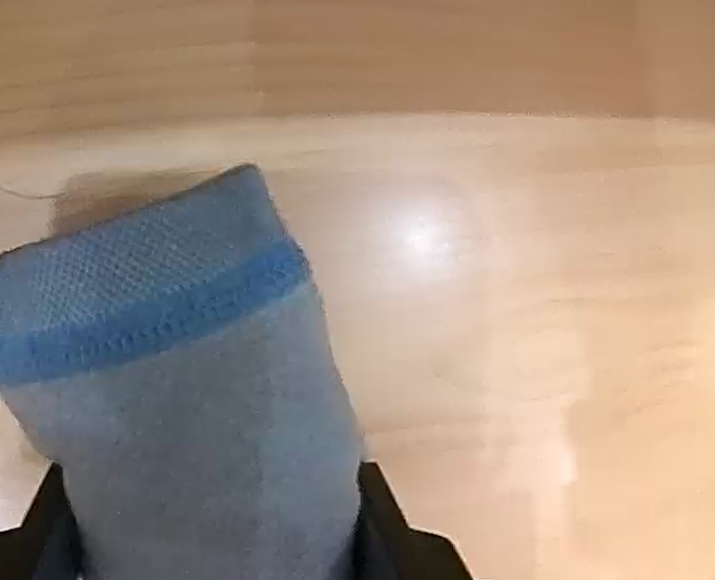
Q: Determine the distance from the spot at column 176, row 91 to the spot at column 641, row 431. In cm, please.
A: About 13.8 cm.
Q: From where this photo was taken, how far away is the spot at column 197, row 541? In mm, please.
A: About 93 mm from the camera.
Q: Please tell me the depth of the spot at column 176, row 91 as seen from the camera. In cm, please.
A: The camera is 12.6 cm from the spot at column 176, row 91.
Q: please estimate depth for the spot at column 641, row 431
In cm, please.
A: Depth: 15.4 cm.
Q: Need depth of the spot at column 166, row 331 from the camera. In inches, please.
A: Approximately 3.3 in.
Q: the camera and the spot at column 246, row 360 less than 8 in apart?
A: yes
